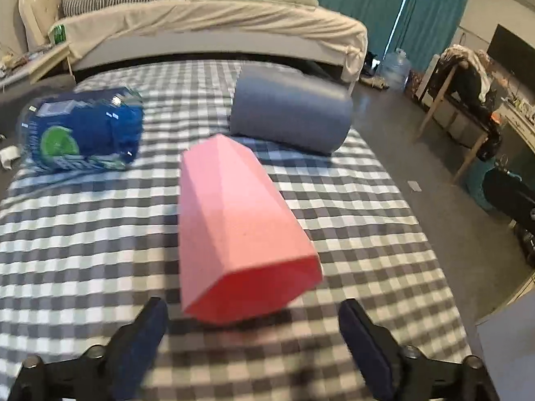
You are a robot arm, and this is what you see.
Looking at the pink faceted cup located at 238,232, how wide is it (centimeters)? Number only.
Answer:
5.3
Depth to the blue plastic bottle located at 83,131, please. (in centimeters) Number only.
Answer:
14.0
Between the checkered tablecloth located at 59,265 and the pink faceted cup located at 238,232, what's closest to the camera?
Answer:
pink faceted cup
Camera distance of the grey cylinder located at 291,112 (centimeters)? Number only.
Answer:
18.8
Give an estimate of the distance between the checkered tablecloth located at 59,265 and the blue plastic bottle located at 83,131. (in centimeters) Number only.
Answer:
9.7
